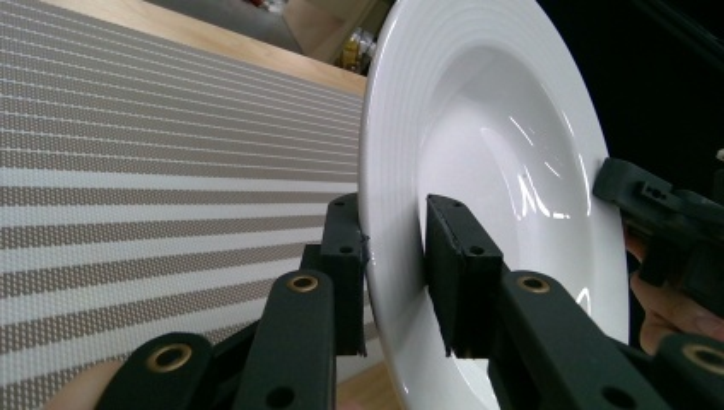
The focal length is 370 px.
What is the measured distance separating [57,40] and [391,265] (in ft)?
0.93

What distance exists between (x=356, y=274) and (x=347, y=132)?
0.34 m

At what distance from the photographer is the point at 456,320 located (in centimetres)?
7.7

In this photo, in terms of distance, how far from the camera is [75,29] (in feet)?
0.84

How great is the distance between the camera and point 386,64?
97 mm

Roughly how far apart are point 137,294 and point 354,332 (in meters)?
0.14

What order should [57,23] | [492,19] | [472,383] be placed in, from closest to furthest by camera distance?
[472,383] → [492,19] → [57,23]

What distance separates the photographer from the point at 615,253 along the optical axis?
20.7 cm

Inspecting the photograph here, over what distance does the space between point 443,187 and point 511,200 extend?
5.4 cm

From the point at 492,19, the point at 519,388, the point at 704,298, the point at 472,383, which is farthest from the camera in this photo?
the point at 704,298

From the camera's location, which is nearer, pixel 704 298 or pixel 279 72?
pixel 704 298

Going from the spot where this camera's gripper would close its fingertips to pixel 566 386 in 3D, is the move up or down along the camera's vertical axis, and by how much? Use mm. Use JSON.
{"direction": "down", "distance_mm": 16}

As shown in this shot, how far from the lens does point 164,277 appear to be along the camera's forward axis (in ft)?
0.62

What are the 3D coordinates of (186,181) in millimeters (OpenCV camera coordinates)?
(-111, -15, 234)

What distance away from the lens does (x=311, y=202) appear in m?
0.30

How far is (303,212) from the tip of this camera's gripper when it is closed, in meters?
0.18

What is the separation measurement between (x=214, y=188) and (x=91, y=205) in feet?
0.23

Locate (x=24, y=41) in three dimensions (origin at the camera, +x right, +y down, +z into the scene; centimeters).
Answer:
(-20.4, -9.9, 22.4)

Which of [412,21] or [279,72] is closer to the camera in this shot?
[412,21]

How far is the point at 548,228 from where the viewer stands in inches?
7.96

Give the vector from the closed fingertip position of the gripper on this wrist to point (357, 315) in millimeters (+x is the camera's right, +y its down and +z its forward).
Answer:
(-11, 16, -35)

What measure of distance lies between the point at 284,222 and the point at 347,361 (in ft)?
0.34

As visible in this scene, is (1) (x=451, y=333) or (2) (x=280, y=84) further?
(2) (x=280, y=84)

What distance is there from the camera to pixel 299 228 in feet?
0.89

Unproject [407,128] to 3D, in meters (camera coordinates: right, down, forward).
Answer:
(0.012, -0.020, 0.099)

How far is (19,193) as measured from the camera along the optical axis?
0.17 metres

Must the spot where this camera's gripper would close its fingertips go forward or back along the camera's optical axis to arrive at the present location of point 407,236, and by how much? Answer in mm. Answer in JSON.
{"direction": "back", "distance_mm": 19}
